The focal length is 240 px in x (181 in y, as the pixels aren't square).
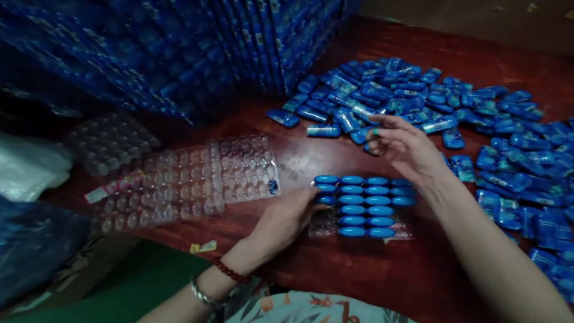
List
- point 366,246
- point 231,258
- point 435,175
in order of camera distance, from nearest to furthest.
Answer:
point 435,175 → point 231,258 → point 366,246

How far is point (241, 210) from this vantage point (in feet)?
1.436

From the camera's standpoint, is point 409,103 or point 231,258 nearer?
point 231,258

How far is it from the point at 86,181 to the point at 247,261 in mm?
355

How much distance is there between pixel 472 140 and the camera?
457 millimetres

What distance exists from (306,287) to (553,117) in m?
0.693

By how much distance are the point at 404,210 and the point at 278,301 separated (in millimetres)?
253

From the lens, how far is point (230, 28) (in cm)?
38.1

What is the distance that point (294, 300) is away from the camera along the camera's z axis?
0.340 meters

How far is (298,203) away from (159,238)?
260 mm

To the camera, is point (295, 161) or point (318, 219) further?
point (295, 161)

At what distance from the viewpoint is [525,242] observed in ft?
1.228

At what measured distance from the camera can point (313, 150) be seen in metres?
0.481

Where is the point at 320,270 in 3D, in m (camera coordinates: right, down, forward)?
(0.054, 0.222, 0.392)

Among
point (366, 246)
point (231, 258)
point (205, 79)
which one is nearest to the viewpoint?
point (231, 258)

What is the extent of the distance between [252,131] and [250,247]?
28.6 cm

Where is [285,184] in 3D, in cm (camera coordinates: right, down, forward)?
(-0.1, 5.5, 45.2)

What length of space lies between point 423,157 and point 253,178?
29.1 cm

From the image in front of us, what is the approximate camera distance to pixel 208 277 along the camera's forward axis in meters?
0.324

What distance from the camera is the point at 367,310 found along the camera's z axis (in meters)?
0.293

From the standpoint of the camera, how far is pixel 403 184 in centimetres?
36.9

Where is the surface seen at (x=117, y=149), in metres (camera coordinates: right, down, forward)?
(-0.297, -0.030, 0.477)
